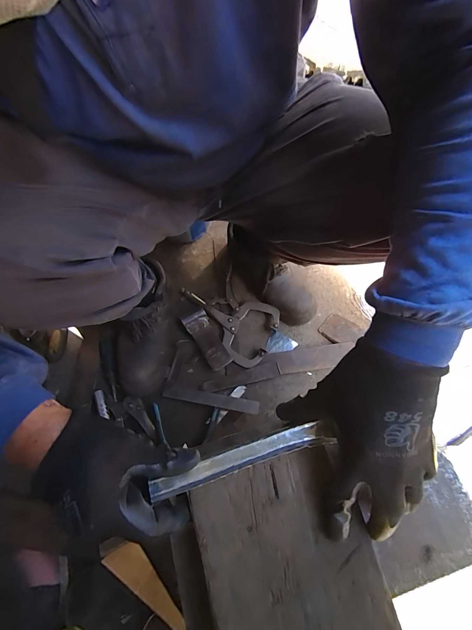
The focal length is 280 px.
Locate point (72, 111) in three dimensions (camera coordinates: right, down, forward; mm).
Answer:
(-132, -164, 225)

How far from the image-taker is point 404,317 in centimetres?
21.8

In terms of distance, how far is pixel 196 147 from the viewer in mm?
277

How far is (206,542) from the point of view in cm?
25.9

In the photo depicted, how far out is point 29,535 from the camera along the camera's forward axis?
0.491m

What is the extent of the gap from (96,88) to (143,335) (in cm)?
44.2

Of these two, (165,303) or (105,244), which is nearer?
(105,244)

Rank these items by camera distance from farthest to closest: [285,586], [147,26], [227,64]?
[285,586] > [227,64] > [147,26]

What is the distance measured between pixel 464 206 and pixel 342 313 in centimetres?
50.2

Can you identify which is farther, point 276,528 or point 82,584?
point 82,584

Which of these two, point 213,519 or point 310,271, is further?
point 310,271

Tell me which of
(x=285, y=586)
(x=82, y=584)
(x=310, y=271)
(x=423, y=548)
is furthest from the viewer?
(x=310, y=271)

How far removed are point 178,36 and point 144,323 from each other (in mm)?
469

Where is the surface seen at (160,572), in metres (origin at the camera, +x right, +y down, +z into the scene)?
(-0.128, 0.436, 0.472)

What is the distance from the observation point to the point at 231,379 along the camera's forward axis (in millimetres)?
619

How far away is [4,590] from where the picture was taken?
49.9 centimetres

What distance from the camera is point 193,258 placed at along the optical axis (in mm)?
775

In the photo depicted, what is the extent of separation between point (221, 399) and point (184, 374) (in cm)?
10.6

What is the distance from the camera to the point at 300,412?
30.0 centimetres

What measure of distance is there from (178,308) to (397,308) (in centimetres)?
56.5

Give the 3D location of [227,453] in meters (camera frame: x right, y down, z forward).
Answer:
(-0.008, 0.140, 0.283)

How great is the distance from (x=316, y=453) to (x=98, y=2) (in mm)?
386

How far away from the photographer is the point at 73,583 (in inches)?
18.16
